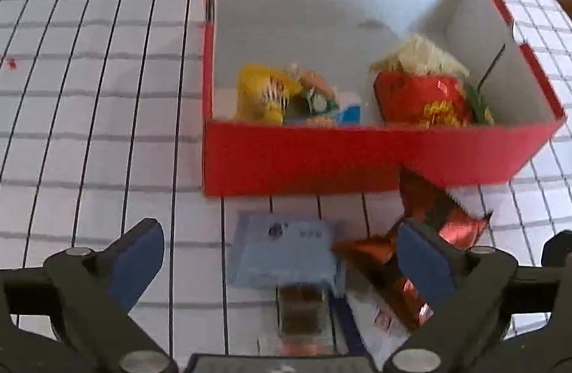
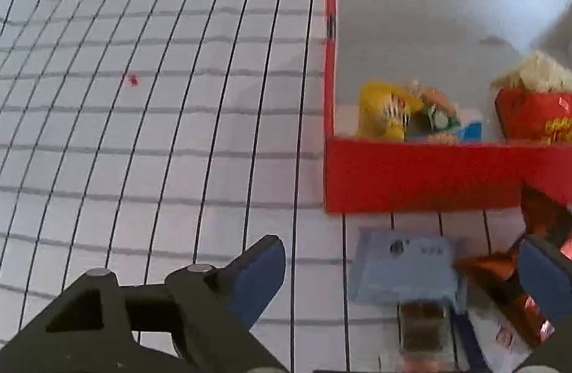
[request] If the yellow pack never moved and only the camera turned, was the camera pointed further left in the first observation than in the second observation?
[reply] no
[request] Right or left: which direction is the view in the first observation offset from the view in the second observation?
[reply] right
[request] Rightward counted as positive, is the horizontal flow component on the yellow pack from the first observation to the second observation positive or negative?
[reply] positive
